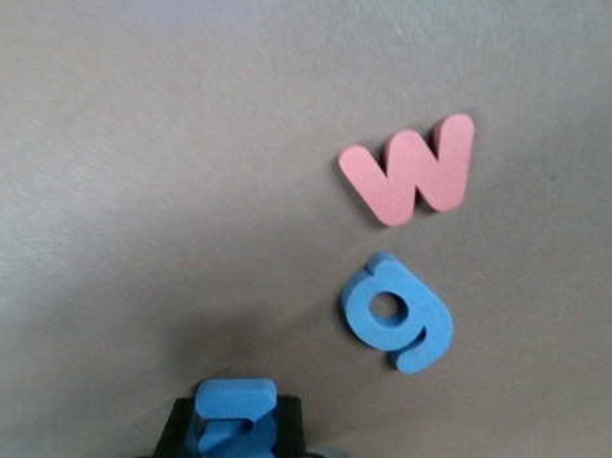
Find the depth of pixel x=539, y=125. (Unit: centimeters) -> Approximately 14.5 centimeters.
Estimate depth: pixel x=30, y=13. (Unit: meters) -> Approximately 0.134 meters.
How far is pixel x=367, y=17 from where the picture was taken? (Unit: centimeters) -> Approximately 13.8 centimeters.
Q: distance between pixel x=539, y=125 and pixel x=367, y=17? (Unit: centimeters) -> Approximately 5.6 centimeters.
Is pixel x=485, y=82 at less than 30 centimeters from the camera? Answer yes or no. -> Yes.
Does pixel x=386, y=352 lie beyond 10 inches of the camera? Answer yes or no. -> No.
